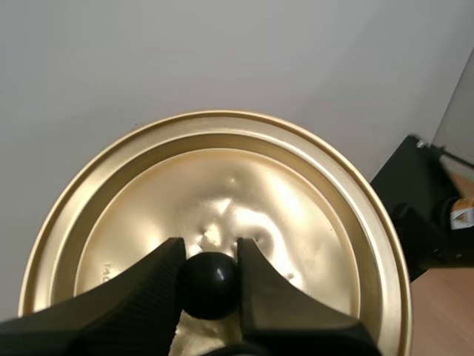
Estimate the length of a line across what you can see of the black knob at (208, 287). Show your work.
True span ~ 2.5 cm
Edges: (208, 252), (208, 319)
Apparent span = 319 - 252 = 67 px
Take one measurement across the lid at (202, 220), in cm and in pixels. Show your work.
True span ~ 15.5 cm
Edges: (55, 205), (398, 242)
Apparent span = sqrt((398 - 55)**2 + (242 - 205)**2) = 345 px
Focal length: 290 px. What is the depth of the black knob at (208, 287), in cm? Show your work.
Depth = focal length * true span / apparent span = 290 * 2.5 / 67 = 10.8 cm
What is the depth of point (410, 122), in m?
0.573
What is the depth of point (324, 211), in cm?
14.0
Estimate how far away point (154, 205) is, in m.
0.143
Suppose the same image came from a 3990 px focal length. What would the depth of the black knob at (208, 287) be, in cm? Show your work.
Depth = focal length * true span / apparent span = 3990 * 2.5 / 67 = 148.9 cm
